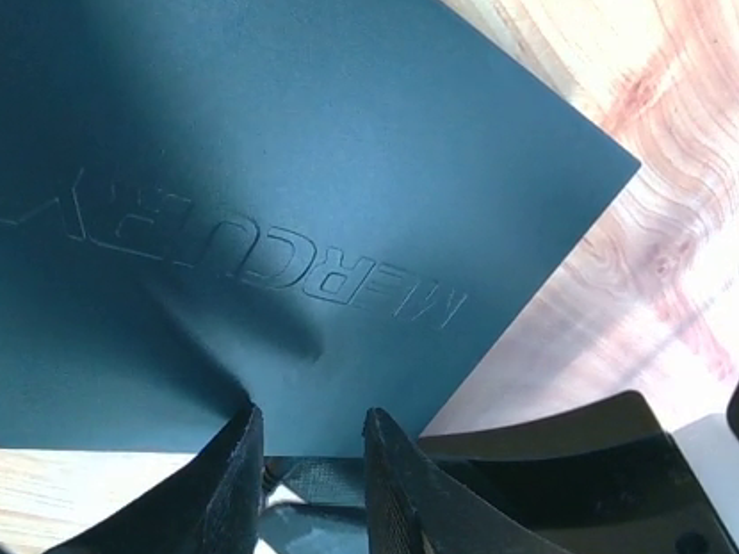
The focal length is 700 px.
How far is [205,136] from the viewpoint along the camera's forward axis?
0.10 metres

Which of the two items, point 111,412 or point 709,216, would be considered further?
point 709,216

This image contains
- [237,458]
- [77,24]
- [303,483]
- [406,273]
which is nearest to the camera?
[77,24]

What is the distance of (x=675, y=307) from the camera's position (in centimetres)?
29.8

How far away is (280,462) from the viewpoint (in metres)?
0.19

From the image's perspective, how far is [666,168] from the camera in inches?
8.83

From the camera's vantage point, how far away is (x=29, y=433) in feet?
0.40

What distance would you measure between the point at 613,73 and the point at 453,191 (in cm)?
7.2

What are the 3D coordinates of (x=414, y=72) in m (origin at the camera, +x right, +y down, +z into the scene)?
(0.007, -0.033, 0.116)

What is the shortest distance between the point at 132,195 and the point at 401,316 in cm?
7.0

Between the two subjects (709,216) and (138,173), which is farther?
(709,216)

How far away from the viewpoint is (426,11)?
0.363 ft

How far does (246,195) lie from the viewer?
0.11 meters

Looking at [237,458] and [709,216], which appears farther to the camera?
[709,216]

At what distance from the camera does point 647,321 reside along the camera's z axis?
0.952 feet

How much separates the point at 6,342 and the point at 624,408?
0.602 feet

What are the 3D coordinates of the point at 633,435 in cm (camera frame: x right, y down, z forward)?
(8.0, 4.8, 21.4)

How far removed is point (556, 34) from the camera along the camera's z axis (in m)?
0.16

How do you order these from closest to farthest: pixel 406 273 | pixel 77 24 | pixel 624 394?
pixel 77 24
pixel 406 273
pixel 624 394

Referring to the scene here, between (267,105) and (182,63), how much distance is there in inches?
0.60

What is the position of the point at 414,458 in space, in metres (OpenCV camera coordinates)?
(0.007, 0.030, 0.112)

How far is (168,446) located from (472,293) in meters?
0.08

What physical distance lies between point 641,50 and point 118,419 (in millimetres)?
153
